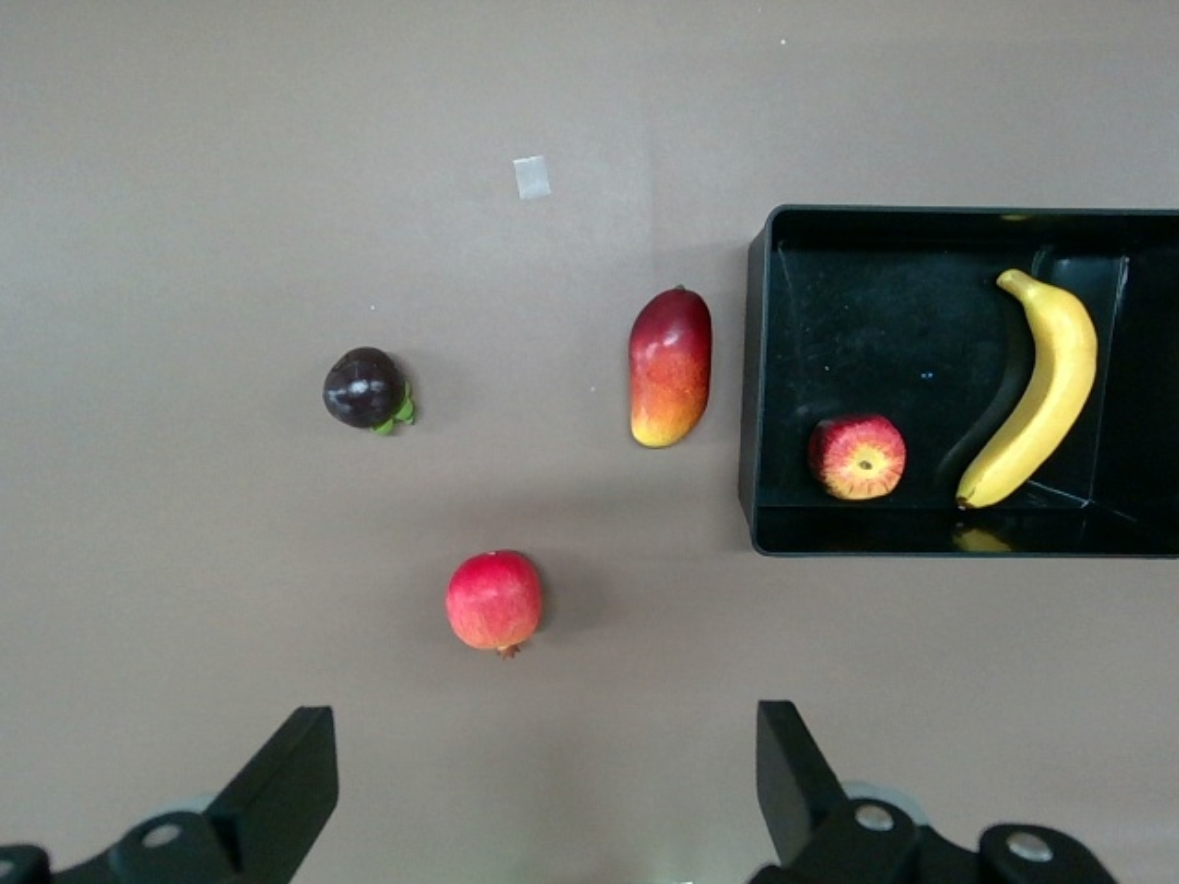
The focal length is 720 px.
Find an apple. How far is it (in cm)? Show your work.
Location: (857, 450)
Edge pixels: (809, 457), (905, 457)
Size in pixels = 905 - 809 = 96 px
Physical size ≈ 6.9 cm
Distance from the camera = focal length × physical size / size in pixels = 720 × 6.9 / 96 = 51.8 cm
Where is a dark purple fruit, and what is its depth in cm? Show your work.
Location: (365, 387)
Edge pixels: (348, 353), (385, 434)
Size in pixels = √((385 - 348)² + (434 - 353)²) = 89 px
Physical size ≈ 6.8 cm
Distance from the camera = focal length × physical size / size in pixels = 720 × 6.8 / 89 = 55.0 cm
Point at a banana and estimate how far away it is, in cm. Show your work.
Location: (1050, 406)
Edge pixels: (1016, 489), (1054, 286)
Size in pixels = √((1054 - 1016)² + (489 - 286)²) = 207 px
Physical size ≈ 15.8 cm
Distance from the camera = focal length × physical size / size in pixels = 720 × 15.8 / 207 = 55.0 cm
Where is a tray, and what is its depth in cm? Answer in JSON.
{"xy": [877, 312], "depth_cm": 57.3}
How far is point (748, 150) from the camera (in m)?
0.551
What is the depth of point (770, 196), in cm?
55.7
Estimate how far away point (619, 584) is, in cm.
61.6
